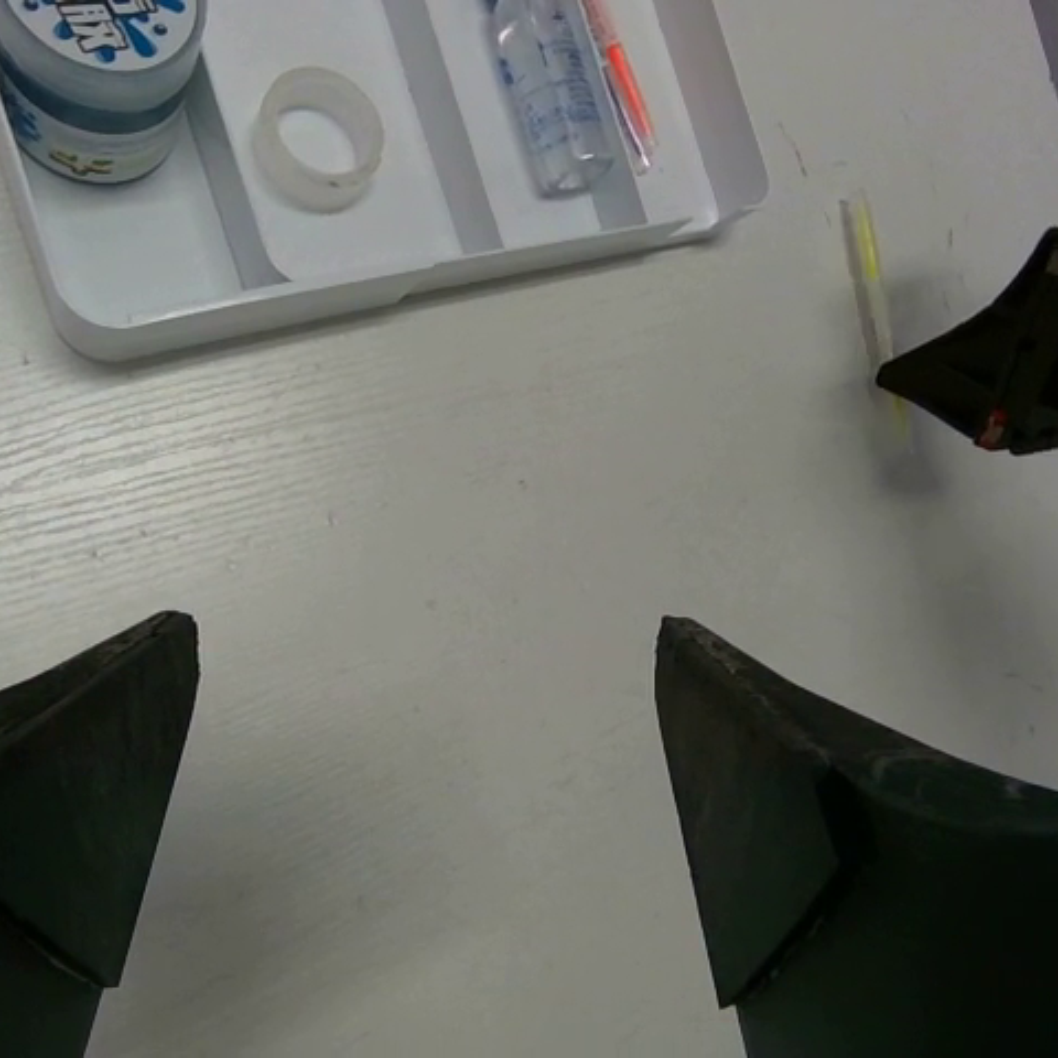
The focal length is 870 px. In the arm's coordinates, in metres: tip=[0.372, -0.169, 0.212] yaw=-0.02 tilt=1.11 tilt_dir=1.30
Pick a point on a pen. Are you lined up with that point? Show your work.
Pen: pixel (624, 87)
Going straight down, the gripper lands at: (211, 660)
Offset right in the picture: about 0.184 m
Offset up in the picture: about 0.285 m
Picture right, in the arm's axes = (cos(yaw), sin(yaw)) = (cos(-0.02), sin(-0.02)) = (1.000, -0.020)
Picture up, in the arm's axes = (-sin(yaw), cos(yaw)) = (0.020, 1.000)
Move = offset right * picture right + offset up * picture up = 0.184 * (1.000, -0.020) + 0.285 * (0.020, 1.000) = (0.190, 0.281) m
Target = tip + move = (0.372, -0.169) + (0.190, 0.281) = (0.562, 0.112) m
Length of the move = sqrt(0.190^2 + 0.281^2) = 0.339 m
Lined up (within 0.02 m)? 0.339 >= 0.02, so no
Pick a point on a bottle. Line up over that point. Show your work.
Bottle: pixel (545, 67)
Going straight down, the gripper lands at: (211, 660)
Offset right in the picture: about 0.129 m
Offset up in the picture: about 0.268 m
Picture right, in the arm's axes = (cos(yaw), sin(yaw)) = (cos(-0.02), sin(-0.02)) = (1.000, -0.020)
Picture up, in the arm's axes = (-sin(yaw), cos(yaw)) = (0.020, 1.000)
Move = offset right * picture right + offset up * picture up = 0.129 * (1.000, -0.020) + 0.268 * (0.020, 1.000) = (0.134, 0.265) m
Target = tip + move = (0.372, -0.169) + (0.134, 0.265) = (0.506, 0.096) m
Length of the move = sqrt(0.134^2 + 0.265^2) = 0.297 m
Lined up to begin with (within 0.02 m)? 0.297 >= 0.02, so no
